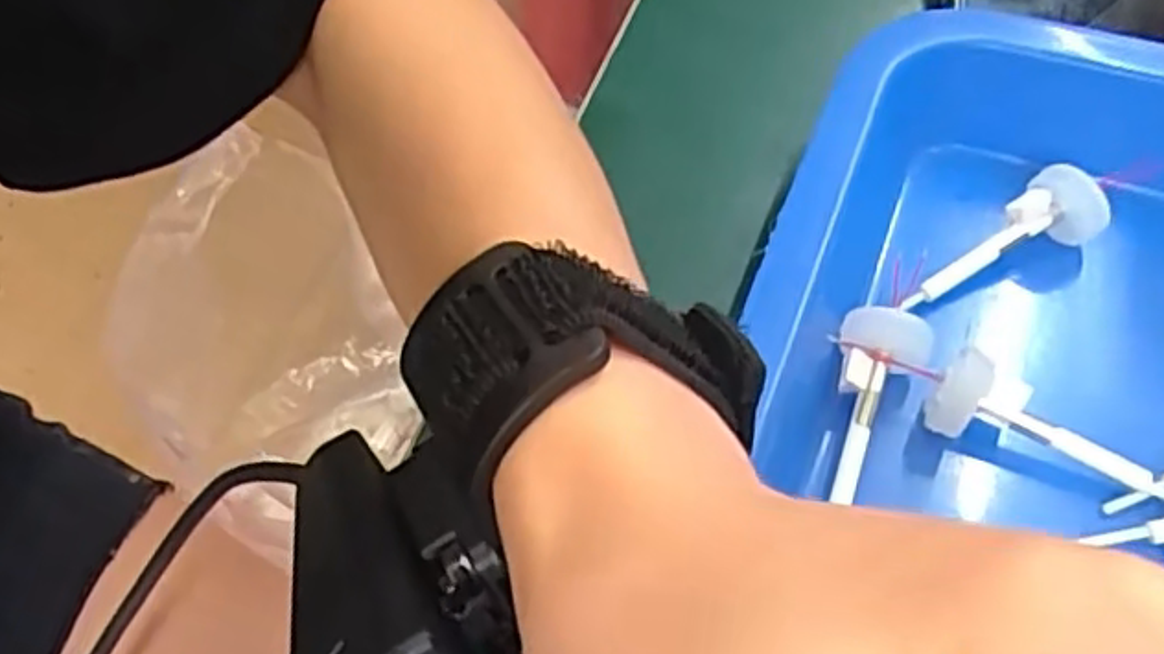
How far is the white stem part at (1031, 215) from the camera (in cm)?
26.6
